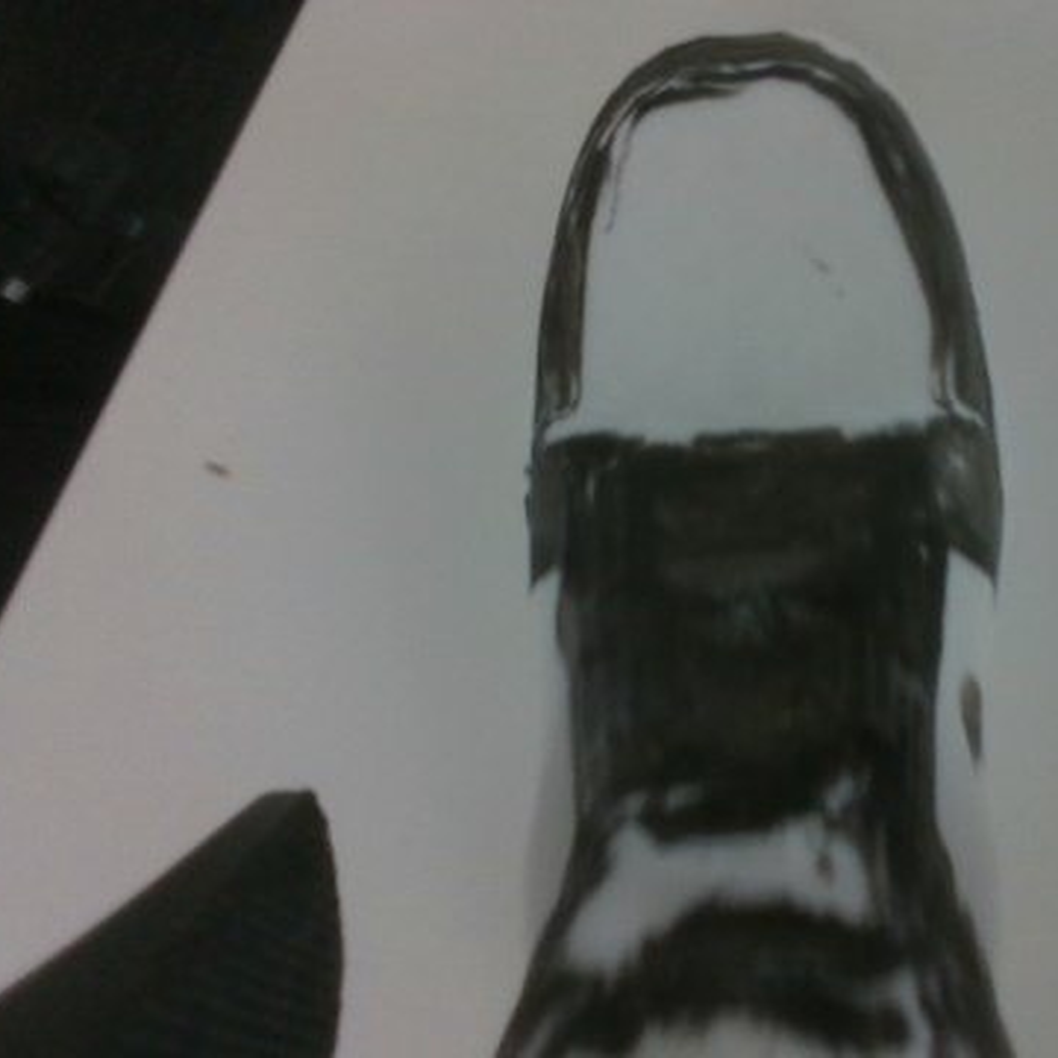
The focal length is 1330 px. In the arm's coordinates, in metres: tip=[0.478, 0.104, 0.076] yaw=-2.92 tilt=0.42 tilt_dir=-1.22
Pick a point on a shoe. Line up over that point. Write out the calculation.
Shoe: at (756, 589)
Going straight down, the gripper lands at: (767, 855)
Error right in the image ≈ 0.000 m
Error up in the image ≈ 0.025 m
Image right, in the arm's axes = (cos(yaw), sin(yaw)) = (cos(-2.92), sin(-2.92)) = (-0.976, -0.220)
Image up, in the arm's axes = (-sin(yaw), cos(yaw)) = (0.220, -0.976)
Move = error right * image right + error up * image up = 0.000 * (-0.976, -0.220) + 0.025 * (0.220, -0.976) = (0.006, -0.024) m
New position = tip + move = (0.478, 0.104) + (0.006, -0.024) = (0.484, 0.080) m
Distance to move = sqrt(0.006^2 + (-0.024)^2) = 0.025 m
Lined up before the move (within 0.02 m)? 0.025 >= 0.02, so no
